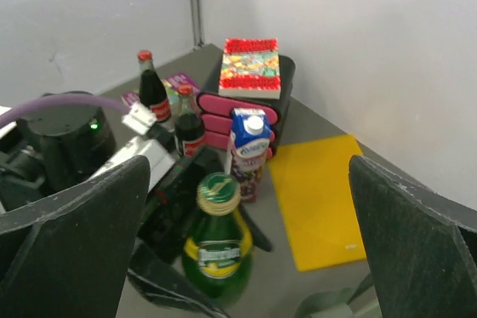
[request] If the Perrier bottle at (217, 256) is pushed straight away from the yellow folder, which way does the Perrier bottle at (217, 256) slide in the image, left or right?
(a) left (b) right
[reply] (a) left
[request] Would pushing the Perrier bottle at (217, 256) to the left, as seen from the camera, move it toward the yellow folder?
(a) yes (b) no
[reply] (b) no
